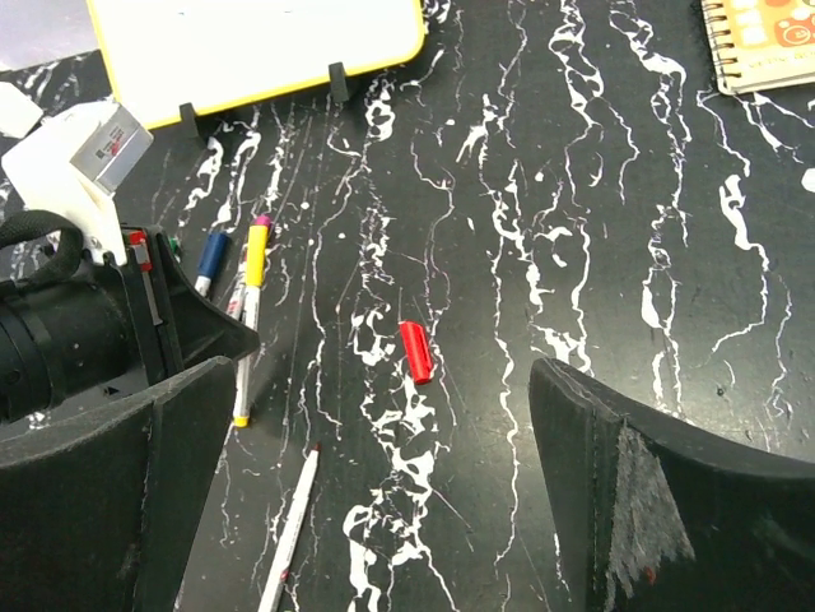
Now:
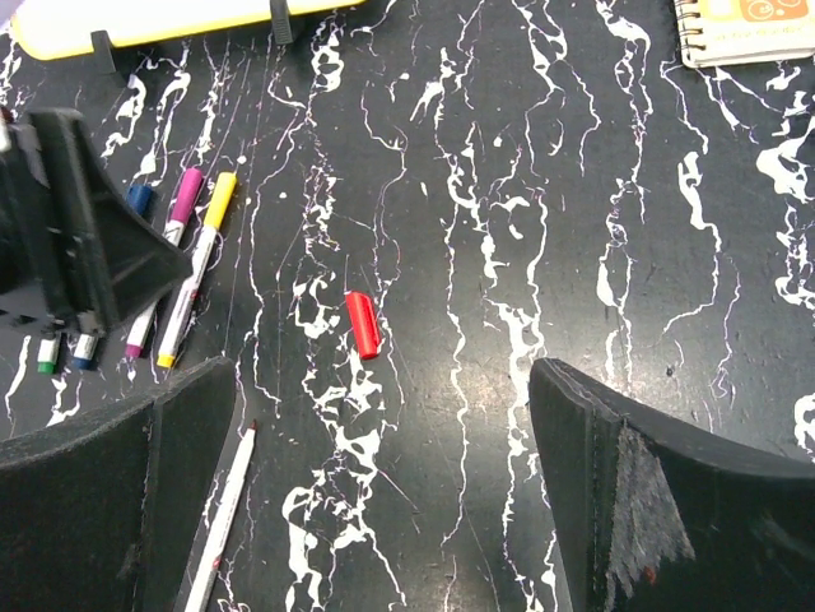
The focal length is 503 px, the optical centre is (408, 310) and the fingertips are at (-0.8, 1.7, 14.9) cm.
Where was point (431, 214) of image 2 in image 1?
[477, 247]
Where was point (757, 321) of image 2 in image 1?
[811, 339]
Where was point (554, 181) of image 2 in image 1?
[595, 210]
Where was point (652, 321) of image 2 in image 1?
[700, 342]
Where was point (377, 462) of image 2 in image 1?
[432, 481]
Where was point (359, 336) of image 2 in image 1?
[413, 362]
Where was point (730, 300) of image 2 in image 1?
[781, 318]
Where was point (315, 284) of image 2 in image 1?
[371, 316]
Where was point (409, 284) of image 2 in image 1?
[459, 313]
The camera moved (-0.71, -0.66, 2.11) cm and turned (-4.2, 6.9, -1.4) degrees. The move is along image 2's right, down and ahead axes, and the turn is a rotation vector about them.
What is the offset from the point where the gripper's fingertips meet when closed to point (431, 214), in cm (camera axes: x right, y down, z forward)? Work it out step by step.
In image 1: (477, 247)
Lens distortion: small, but the parallax is too slight for a reliable depth
Depth by eye ≈ 33.4 cm
Right of the camera = (x - centre x) × depth / focal length = (431 - 408) × 33.4 / 503 = 1.5 cm
Down from the camera = (y - centre y) × depth / focal length = (214 - 310) × 33.4 / 503 = -6.4 cm
Offset = (right, down, depth) - fingertips = (1.5, -6.4, 33.4) - (-0.8, 1.7, 14.9) = (2.3, -8.1, 18.5) cm
Would closing now pinch that exact spot? no
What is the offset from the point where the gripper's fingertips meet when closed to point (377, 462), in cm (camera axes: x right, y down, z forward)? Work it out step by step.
In image 1: (432, 481)
Lens distortion: small
With the camera's turn undone = (432, 481) rotated by (4.2, -6.9, 1.4) degrees = (368, 441)
Disparity in y = 441 - 462 = -21 px
Pixels from centre = 441 - 310 = 131 px
Depth = (focal length × move down - pixels from centre × move ahead) / disparity = (503 × (-0.66) - 131 × 2.11) / (-21) = (-331.98 - 276.41) / (-21) = -608.39 / (-21) = 29.0 cm
Right of the camera = (x - centre x) × depth / focal length = (377 - 408) × 29.0 / 503 = -1.8 cm
Down from the camera = (y - centre y) × depth / focal length = (462 - 310) × 29.0 / 503 = 8.8 cm
Offset = (right, down, depth) - fingertips = (-1.8, 8.8, 29.0) - (-0.8, 1.7, 14.9) = (-1.0, 7.1, 14.1) cm
Would closing now pinch that exact spot? no
